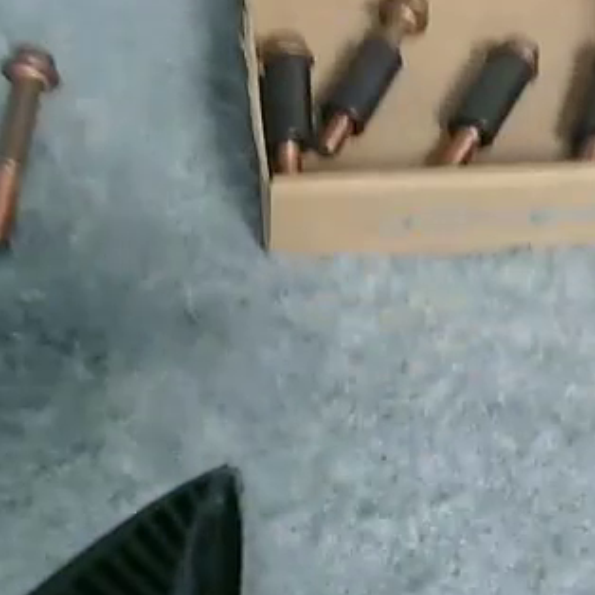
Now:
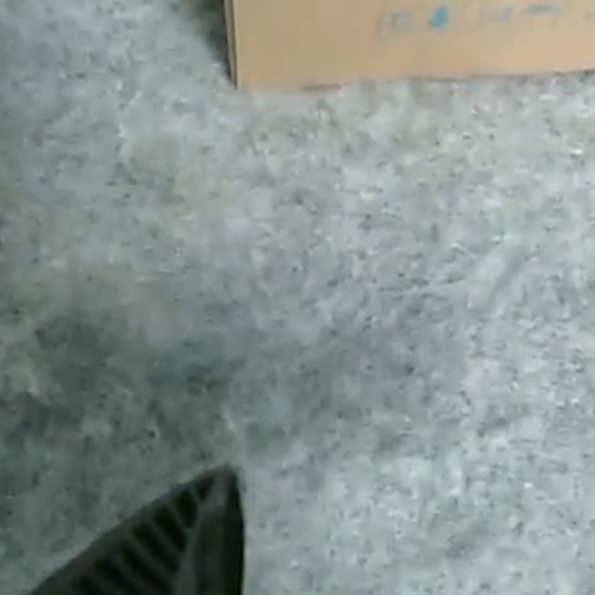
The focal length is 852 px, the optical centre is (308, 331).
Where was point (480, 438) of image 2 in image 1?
[430, 507]
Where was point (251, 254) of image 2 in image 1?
[275, 377]
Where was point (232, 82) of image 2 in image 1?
[265, 253]
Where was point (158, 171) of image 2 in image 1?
[211, 316]
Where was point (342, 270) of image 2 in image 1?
[337, 388]
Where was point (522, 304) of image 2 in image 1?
[462, 415]
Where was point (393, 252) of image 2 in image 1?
[373, 377]
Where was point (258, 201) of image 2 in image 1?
[281, 339]
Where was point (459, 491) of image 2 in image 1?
[415, 544]
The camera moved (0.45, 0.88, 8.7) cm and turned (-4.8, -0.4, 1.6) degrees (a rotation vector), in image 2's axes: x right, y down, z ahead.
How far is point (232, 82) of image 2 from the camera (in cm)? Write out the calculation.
Match in image 1: (265, 253)
Lens distortion: small
Without the rotation = (265, 253) rotated by (4.8, 0.4, -1.6) degrees = (267, 182)
Shift in y = 182 - 82 = 100 px
Pixels from centre = 182 - 331 = -149 px
Depth = (focal length · move down - pixels from centre · move ahead) / shift = (852 · 0.88 - (-149) · 8.7) / 100 = (749.76 - (-1296.3)) / 100 = 2046.06 / 100 = 20.5 cm
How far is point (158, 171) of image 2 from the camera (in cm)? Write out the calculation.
Match in image 1: (211, 316)
Lens distortion: small
Without the rotation = (211, 316) rotated by (4.8, 0.4, -1.6) degrees = (215, 247)
Shift in y = 247 - 171 = 76 px
Pixels from centre = 247 - 331 = -84 px
Depth = (focal length · move down - pixels from centre · move ahead) / shift = (852 · 0.88 - (-84) · 8.7) / 76 = (749.76 - (-730.8)) / 76 = 1480.56 / 76 = 19.5 cm
